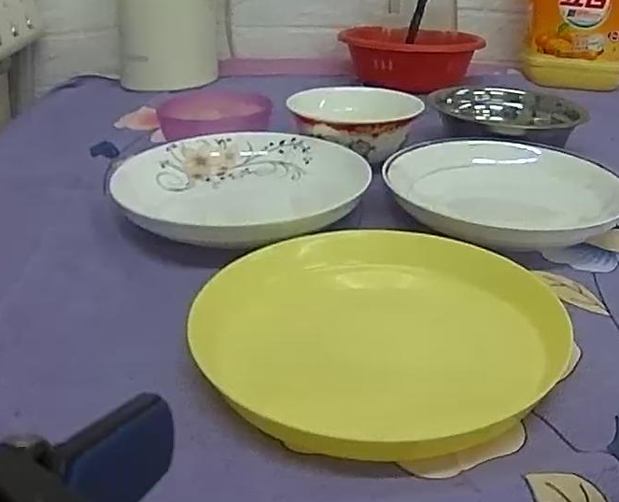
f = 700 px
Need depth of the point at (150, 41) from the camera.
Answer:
78.2 centimetres
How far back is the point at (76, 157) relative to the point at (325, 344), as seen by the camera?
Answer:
25.5 centimetres
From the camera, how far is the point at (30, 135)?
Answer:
64.3 centimetres
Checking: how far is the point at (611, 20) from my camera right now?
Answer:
79.5 centimetres
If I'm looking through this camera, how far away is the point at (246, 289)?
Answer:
35.2 centimetres
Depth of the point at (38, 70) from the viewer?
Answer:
91.6 centimetres
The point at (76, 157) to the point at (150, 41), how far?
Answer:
26.1 centimetres
